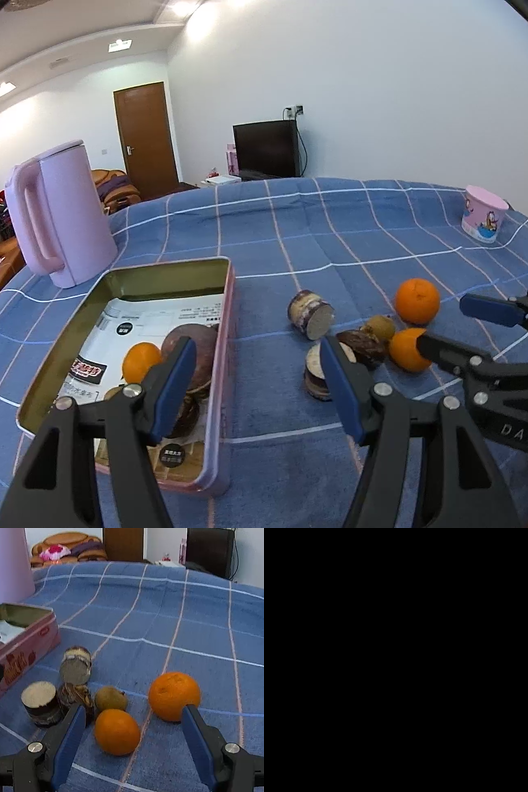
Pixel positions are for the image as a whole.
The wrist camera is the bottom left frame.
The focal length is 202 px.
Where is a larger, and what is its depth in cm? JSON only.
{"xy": [174, 695], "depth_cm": 16.0}
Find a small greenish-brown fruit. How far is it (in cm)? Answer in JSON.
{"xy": [112, 699], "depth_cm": 17.1}
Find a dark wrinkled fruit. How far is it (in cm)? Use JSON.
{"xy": [75, 695], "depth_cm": 15.9}
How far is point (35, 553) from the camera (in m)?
3.170
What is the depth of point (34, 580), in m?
0.489
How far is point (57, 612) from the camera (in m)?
0.358
